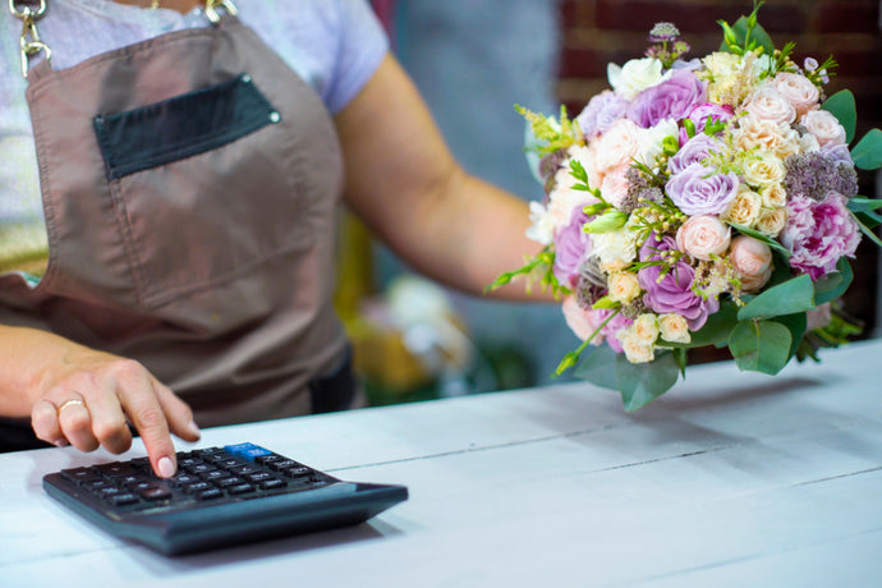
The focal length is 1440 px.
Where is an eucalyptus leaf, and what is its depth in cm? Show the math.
Pixel: (781, 299)
Opposite edges: (738, 316), (813, 288)
Apparent size = √((813 - 738)² + (316 - 288)²) = 80 px
Actual size ≈ 5.6 cm
Distance from the camera = focal length × actual size / apparent size = 1440 × 5.6 / 80 = 100.8 cm
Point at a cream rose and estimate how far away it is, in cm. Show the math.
Pixel: (766, 137)
Opposite edges: (736, 129), (798, 145)
Apparent size = √((798 - 736)² + (145 - 129)²) = 64 px
Actual size ≈ 4.5 cm
Distance from the camera = focal length × actual size / apparent size = 1440 × 4.5 / 64 = 101.2 cm
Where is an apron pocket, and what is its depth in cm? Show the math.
Pixel: (182, 125)
Opposite edges: (101, 151), (267, 101)
Apparent size = √((267 - 101)² + (151 - 101)²) = 173 px
Actual size ≈ 15.3 cm
Distance from the camera = focal length × actual size / apparent size = 1440 × 15.3 / 173 = 127.4 cm
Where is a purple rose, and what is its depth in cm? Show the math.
Pixel: (673, 286)
Opposite edges: (642, 247), (703, 325)
Apparent size = √((703 - 642)² + (325 - 247)²) = 99 px
Actual size ≈ 7.1 cm
Distance from the camera = focal length × actual size / apparent size = 1440 × 7.1 / 99 = 103.3 cm
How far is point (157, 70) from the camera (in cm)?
126.5
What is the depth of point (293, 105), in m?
1.338
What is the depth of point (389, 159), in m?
1.529
